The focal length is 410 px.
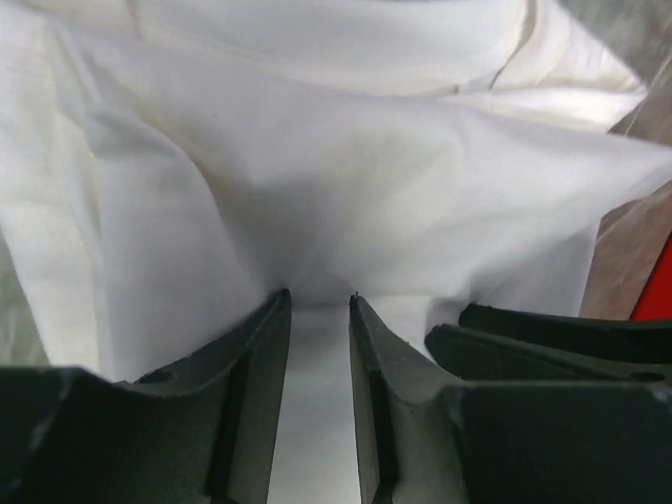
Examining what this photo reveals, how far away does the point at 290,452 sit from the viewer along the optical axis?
0.168m

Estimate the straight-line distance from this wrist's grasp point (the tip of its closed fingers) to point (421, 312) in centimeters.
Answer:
5.7

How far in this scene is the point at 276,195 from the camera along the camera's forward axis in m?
0.131

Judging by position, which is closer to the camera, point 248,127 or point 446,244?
point 248,127

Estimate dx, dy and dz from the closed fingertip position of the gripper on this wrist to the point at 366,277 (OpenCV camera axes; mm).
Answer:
(19, -9, 13)

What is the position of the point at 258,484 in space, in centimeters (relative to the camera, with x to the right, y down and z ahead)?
(-1.8, 5.4, 9.5)

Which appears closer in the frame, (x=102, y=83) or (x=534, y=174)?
(x=102, y=83)

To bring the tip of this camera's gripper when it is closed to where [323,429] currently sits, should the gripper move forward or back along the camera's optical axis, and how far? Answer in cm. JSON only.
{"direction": "forward", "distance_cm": 2.6}

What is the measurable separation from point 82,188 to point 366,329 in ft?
0.269

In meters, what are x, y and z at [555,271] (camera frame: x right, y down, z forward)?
(0.123, 0.009, 0.228)

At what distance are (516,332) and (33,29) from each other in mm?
203

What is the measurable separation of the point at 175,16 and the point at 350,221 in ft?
0.264

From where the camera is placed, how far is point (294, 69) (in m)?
0.125

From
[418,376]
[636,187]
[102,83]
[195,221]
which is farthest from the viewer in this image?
[636,187]

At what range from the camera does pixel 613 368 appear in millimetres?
137

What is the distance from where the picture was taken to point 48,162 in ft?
0.335

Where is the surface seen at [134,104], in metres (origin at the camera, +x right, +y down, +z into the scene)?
(-0.051, -0.038, 0.104)

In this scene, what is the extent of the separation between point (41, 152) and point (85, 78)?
0.022m

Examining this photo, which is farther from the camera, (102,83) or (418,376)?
(102,83)

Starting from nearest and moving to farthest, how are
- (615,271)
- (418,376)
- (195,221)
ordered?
(418,376) < (195,221) < (615,271)

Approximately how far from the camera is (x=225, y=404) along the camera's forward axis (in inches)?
2.56

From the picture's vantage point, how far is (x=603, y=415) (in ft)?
0.105

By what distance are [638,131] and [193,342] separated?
27.8 cm

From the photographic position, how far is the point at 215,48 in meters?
0.112

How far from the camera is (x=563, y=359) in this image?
5.72 inches

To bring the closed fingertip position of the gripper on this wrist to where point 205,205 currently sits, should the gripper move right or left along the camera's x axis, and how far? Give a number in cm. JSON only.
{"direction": "left", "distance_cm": 3.2}

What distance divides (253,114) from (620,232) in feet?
0.925
